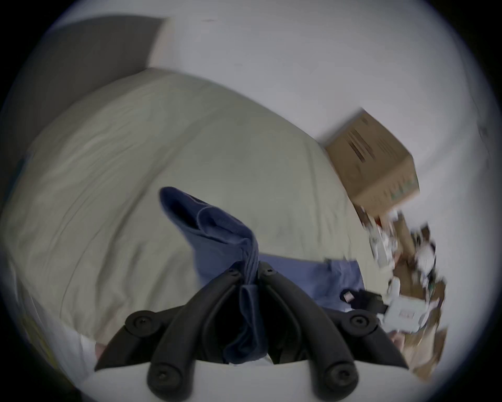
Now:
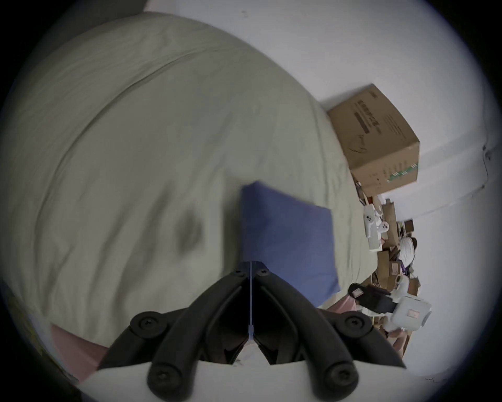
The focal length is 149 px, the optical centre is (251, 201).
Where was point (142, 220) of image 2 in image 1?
[176, 274]
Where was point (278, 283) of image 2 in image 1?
on the gripper
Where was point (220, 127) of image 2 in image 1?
[220, 203]
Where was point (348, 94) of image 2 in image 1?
[340, 124]
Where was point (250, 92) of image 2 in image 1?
[243, 159]
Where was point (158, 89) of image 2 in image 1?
[171, 176]
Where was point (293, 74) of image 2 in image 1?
[286, 117]
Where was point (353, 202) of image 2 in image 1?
[354, 232]
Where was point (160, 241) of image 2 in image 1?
[187, 286]
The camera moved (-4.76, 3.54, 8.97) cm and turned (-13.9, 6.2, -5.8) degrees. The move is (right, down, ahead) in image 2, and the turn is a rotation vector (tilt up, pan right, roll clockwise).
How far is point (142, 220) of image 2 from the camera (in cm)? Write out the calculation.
In image 1: (176, 274)
Lens distortion: too large to triangulate
Estimated depth ≈ 11.7 cm
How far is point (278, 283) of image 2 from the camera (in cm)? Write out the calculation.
In image 1: it moves with the camera, so can't triangulate
Estimated depth ≈ 7.6 cm
